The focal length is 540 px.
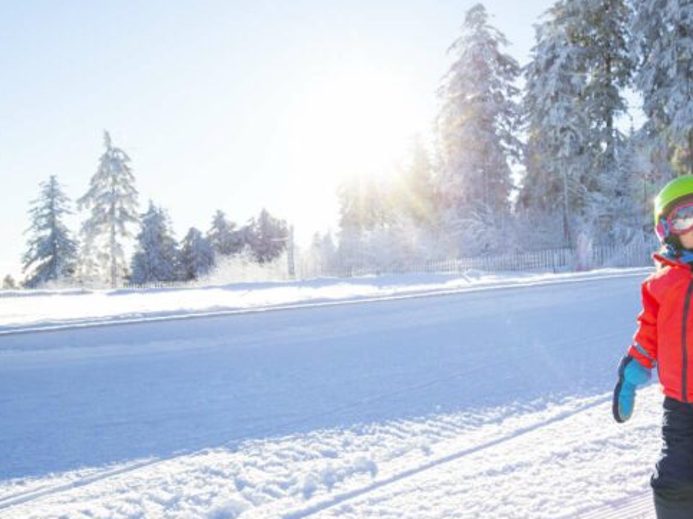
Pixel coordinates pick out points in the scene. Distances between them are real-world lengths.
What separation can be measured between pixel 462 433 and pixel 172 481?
1.79 m

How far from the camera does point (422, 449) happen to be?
10.7ft

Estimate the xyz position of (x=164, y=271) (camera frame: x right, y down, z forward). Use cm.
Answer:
(-1381, 109, 4435)

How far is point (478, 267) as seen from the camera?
20.7 m

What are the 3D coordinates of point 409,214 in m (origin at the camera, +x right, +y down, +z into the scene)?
(3.93, -2.69, 32.51)

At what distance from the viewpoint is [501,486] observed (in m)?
2.57

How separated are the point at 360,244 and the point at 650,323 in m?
24.4

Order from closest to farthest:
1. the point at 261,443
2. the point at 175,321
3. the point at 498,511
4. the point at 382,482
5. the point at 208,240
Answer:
the point at 498,511 → the point at 382,482 → the point at 261,443 → the point at 175,321 → the point at 208,240

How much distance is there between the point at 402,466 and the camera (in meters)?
3.00

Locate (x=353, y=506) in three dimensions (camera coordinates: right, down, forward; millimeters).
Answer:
(39, 1196, 2536)

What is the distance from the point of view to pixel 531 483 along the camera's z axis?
8.41ft

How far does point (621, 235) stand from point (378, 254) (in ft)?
35.5

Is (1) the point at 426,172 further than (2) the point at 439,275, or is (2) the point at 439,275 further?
(1) the point at 426,172

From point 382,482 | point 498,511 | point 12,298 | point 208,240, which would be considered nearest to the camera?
point 498,511

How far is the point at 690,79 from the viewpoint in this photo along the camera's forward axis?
19202 millimetres

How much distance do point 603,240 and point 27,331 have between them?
21.2 meters

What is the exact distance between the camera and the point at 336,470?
3028 mm

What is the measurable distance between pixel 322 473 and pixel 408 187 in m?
32.9

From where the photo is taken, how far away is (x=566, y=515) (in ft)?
7.22

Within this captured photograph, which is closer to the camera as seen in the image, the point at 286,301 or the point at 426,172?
the point at 286,301

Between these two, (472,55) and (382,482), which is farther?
(472,55)

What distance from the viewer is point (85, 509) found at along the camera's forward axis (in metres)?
2.83

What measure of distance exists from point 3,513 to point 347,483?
1.72 metres
